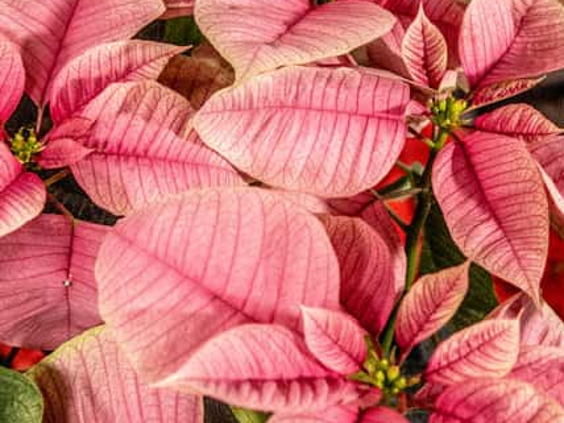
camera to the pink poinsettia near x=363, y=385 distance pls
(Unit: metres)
0.848

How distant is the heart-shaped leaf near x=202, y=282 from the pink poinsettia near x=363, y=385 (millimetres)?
83

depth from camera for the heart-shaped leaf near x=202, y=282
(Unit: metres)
0.827

